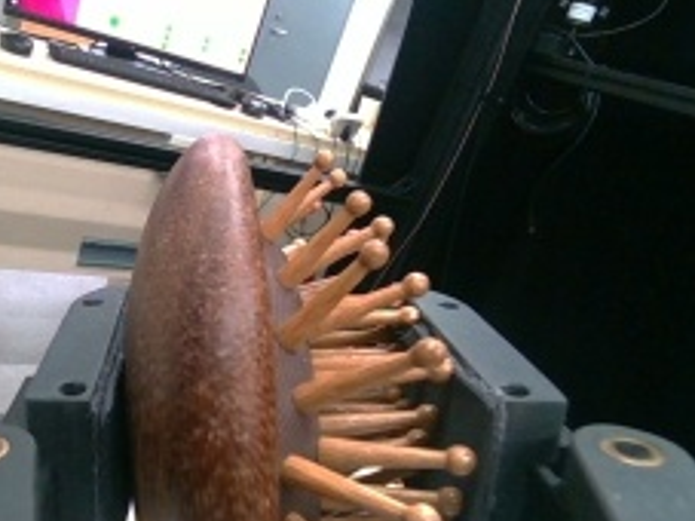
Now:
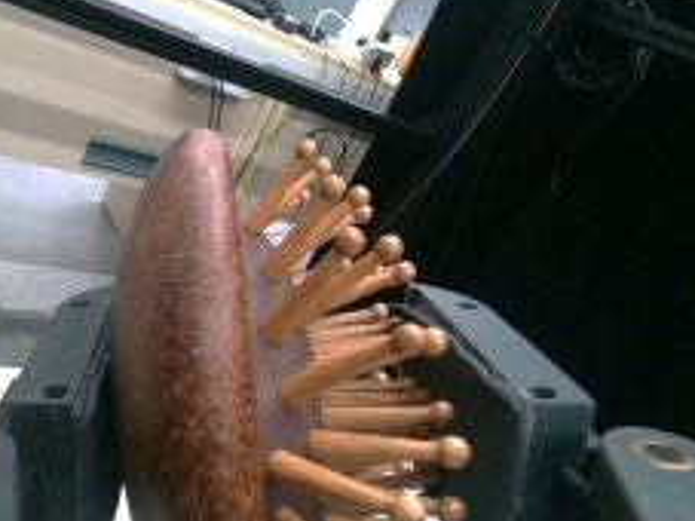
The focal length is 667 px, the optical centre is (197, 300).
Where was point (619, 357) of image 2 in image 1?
[624, 387]
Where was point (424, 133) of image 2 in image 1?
[398, 195]
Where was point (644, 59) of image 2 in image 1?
[594, 102]
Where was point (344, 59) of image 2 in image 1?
[314, 132]
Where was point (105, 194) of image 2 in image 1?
[107, 285]
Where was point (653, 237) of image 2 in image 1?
[634, 266]
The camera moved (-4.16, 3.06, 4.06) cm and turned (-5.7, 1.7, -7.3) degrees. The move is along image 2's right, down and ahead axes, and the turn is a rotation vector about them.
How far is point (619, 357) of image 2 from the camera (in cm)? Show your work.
In image 1: (624, 387)
Lens distortion: small
With the camera's turn undone = (624, 387) rotated by (5.7, -1.7, 7.3) degrees = (582, 370)
Parallax in x = 582 - 619 = -37 px
Pixels from centre = 582 - 197 = 385 px
Depth = (focal length * move right - pixels from centre * move ahead) / parallax = (667 * (-4.16) - 385 * 4.06) / (-37) = (-2774.72 - 1563.1) / (-37) = -4337.82 / (-37) = 117.2 cm
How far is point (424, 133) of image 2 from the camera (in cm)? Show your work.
In image 1: (398, 195)
Lens distortion: small
With the camera's turn undone = (398, 195) rotated by (5.7, -1.7, 7.3) degrees = (396, 153)
Parallax in x = 396 - 424 = -28 px
Pixels from centre = 396 - 197 = 199 px
Depth = (focal length * move right - pixels from centre * move ahead) / parallax = (667 * (-4.16) - 199 * 4.06) / (-28) = (-2774.72 - 807.94) / (-28) = -3582.66 / (-28) = 128.0 cm
